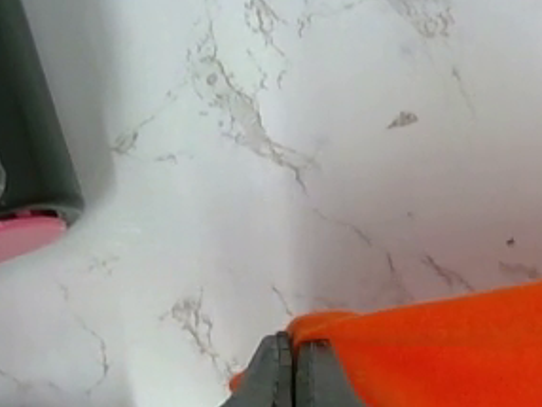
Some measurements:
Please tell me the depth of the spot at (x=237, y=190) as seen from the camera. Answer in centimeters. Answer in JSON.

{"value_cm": 29.5}

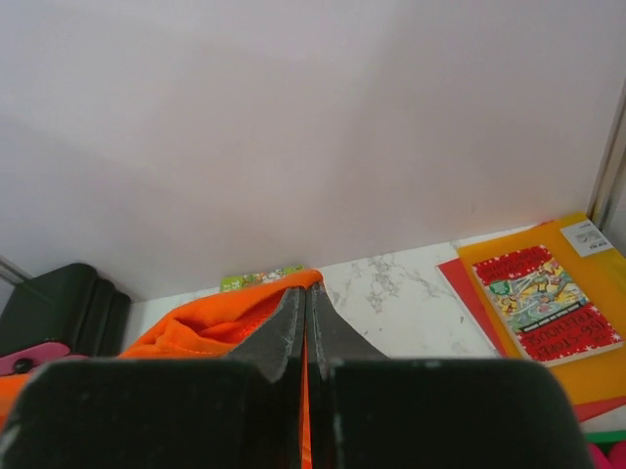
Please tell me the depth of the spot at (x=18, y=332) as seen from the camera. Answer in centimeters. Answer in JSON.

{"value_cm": 74.5}

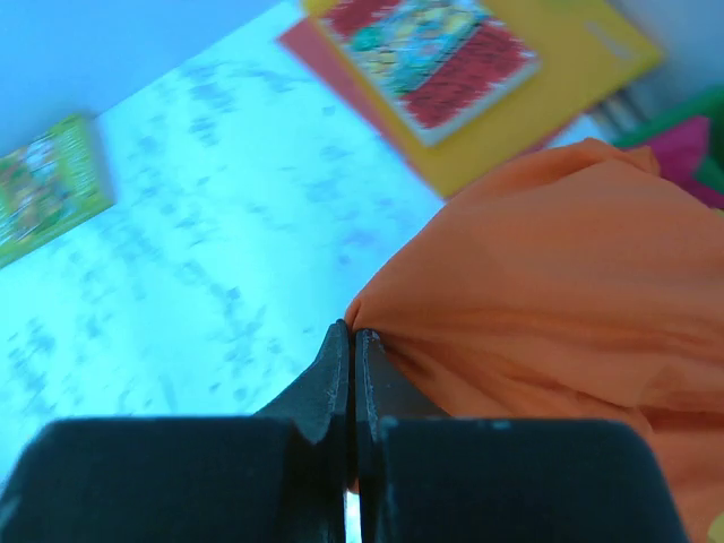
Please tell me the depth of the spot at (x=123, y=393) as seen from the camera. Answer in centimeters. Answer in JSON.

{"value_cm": 49.2}

